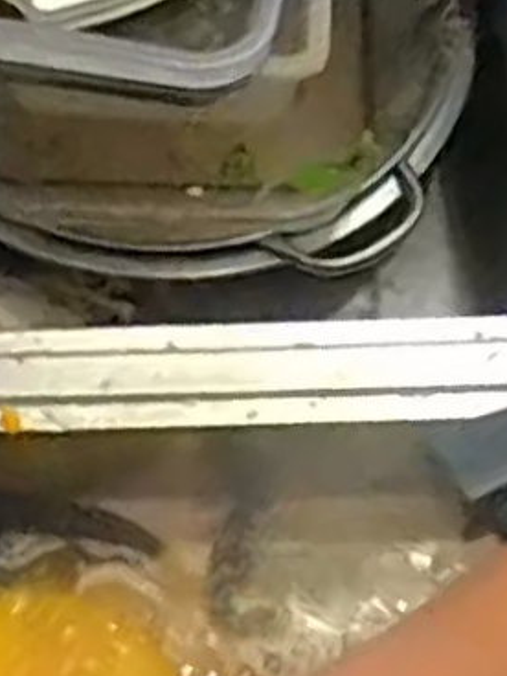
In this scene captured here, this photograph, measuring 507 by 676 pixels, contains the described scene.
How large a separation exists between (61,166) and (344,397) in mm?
276

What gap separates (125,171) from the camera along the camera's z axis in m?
0.76

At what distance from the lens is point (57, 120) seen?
749 millimetres

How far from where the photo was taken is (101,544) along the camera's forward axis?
672mm

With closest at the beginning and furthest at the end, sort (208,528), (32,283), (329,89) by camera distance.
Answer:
1. (208,528)
2. (329,89)
3. (32,283)

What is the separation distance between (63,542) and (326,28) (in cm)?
34.0

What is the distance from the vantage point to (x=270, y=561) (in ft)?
2.23

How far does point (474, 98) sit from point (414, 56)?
0.177 feet

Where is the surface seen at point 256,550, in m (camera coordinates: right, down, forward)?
(0.001, 0.112, 0.679)

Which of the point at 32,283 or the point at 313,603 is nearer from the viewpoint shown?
the point at 313,603

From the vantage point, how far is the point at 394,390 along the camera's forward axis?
0.58 metres

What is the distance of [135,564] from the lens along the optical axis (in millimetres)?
672

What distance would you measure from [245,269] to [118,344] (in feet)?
0.54

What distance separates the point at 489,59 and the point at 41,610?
45.0 cm

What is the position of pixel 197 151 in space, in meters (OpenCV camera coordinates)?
(-0.034, -0.113, 0.754)

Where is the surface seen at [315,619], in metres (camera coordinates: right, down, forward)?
(0.031, 0.142, 0.652)

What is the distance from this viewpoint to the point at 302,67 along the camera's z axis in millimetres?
739

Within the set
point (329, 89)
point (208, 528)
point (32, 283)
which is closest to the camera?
point (208, 528)

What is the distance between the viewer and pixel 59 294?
83.0 centimetres

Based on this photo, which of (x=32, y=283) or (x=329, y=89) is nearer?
(x=329, y=89)

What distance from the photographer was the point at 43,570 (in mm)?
666

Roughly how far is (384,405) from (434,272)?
0.947 ft
